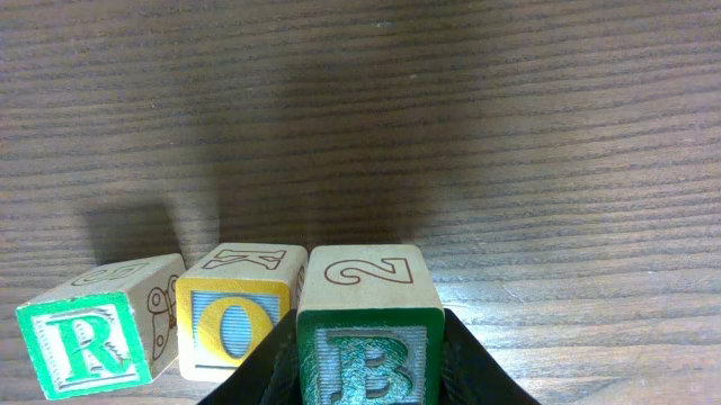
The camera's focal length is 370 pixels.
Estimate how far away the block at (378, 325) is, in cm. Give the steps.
Real span ≈ 3.0 cm
Edges: (296, 325), (443, 325)
Apparent span = 443 − 296 = 147 px
Depth = focal length × real span ÷ apparent span = 370 × 3.0 ÷ 147 = 7.6 cm
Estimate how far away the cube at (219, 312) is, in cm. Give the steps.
Real span ≈ 2.8 cm
Edges: (178, 312), (286, 312)
Apparent span = 286 − 178 = 108 px
Depth = focal length × real span ÷ apparent span = 370 × 2.8 ÷ 108 = 9.6 cm
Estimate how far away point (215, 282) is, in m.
0.094
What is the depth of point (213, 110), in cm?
11.3
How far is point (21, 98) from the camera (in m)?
0.112
